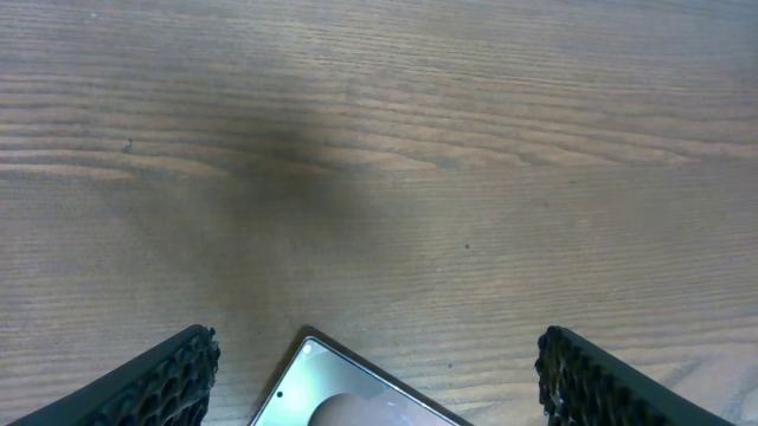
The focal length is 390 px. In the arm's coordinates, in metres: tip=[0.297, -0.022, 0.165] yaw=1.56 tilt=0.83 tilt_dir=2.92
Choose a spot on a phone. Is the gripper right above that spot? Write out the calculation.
Phone: at (335, 391)
Where the gripper would land: (322, 351)
Error right in the picture: about 0.009 m
Error up in the picture: about -0.023 m
Picture right, in the arm's axes = (cos(yaw), sin(yaw)) = (cos(1.56), sin(1.56)) = (0.011, 1.000)
Picture up, in the arm's axes = (-sin(yaw), cos(yaw)) = (-1.000, 0.011)
Move = error right * picture right + error up * picture up = 0.009 * (0.011, 1.000) + (-0.023) * (-1.000, 0.011) = (0.023, 0.009) m
Target = tip + move = (0.297, -0.022) + (0.023, 0.009) = (0.320, -0.013) m
Distance to move = sqrt(0.023^2 + 0.009^2) = 0.025 m
Lined up (within 0.02 m)? 0.025 >= 0.02, so no
